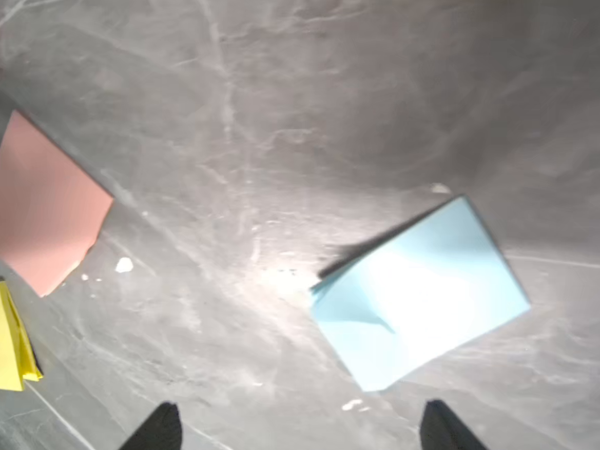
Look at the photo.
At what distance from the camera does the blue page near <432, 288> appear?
145 millimeters
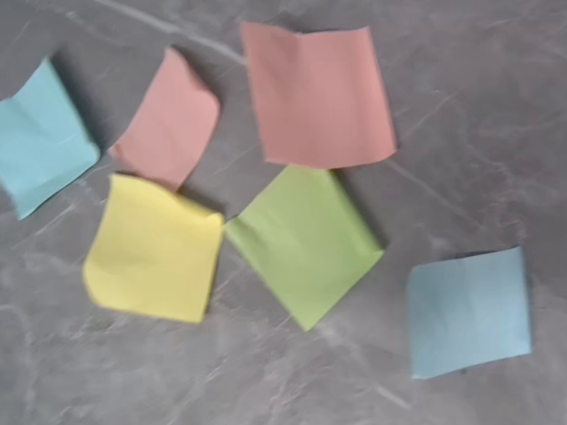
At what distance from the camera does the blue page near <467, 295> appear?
231 millimeters
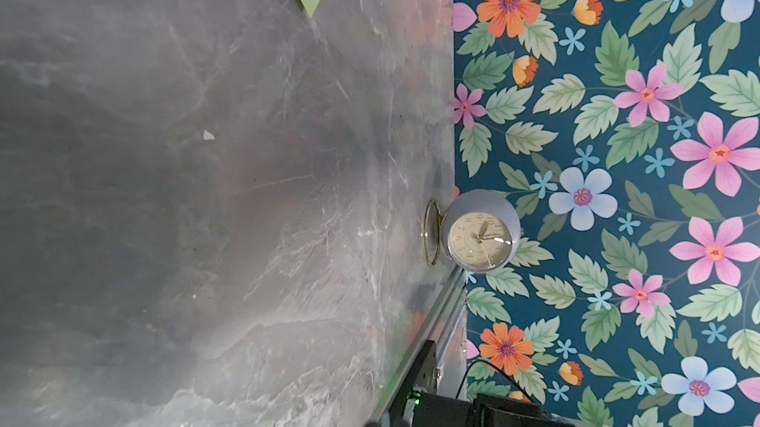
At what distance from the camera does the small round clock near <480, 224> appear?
464 millimeters
